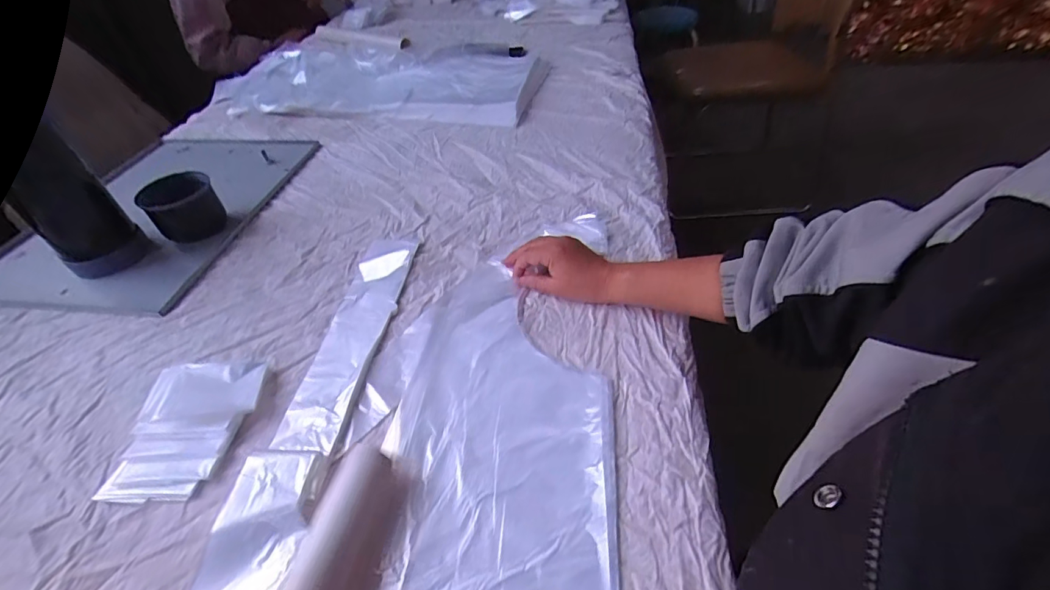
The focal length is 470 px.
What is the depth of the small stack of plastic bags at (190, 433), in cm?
43.0
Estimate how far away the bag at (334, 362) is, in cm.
51.2
